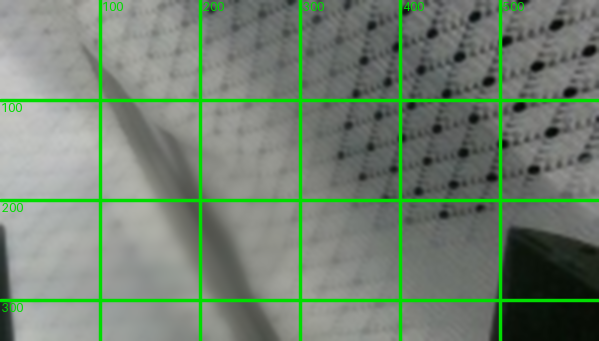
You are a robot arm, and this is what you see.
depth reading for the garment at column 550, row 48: 16.8 cm.
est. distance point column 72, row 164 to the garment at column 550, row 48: 12.1 cm.
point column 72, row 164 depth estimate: 16.2 cm.
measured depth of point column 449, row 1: 17.3 cm.
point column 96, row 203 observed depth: 16.0 cm.
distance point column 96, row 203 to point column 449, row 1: 10.3 cm.
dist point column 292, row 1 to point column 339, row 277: 7.5 cm.
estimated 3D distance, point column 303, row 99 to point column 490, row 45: 4.8 cm.
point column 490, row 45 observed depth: 17.1 cm.
